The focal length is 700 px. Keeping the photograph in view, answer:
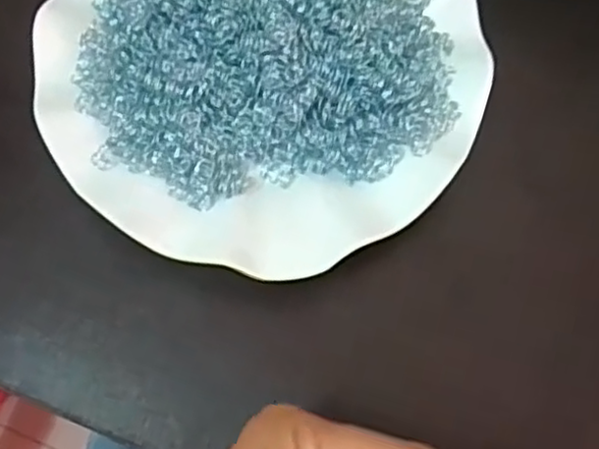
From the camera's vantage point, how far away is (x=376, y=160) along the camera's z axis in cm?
28.3

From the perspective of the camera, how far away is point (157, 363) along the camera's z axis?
0.280 m

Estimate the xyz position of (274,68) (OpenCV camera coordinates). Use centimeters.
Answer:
(-1.0, -6.2, 27.7)

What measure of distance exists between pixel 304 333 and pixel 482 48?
0.140 metres

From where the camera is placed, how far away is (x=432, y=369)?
28.9 cm

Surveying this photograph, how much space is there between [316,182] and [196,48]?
2.91 inches

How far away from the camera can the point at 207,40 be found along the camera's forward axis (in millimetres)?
283

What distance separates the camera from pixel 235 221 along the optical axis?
274 millimetres

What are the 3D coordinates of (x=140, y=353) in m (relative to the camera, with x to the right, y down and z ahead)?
(-0.065, 0.052, 0.281)

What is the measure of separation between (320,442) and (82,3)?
0.211 meters

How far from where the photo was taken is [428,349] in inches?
11.47

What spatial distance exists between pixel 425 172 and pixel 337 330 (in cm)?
7.4

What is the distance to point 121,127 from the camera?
0.280m

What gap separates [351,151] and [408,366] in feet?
0.299

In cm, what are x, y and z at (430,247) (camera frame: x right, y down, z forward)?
(5.5, 0.9, 29.6)

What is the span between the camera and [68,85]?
28.6 cm

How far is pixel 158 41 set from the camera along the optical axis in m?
0.288

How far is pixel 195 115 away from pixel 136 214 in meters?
0.048
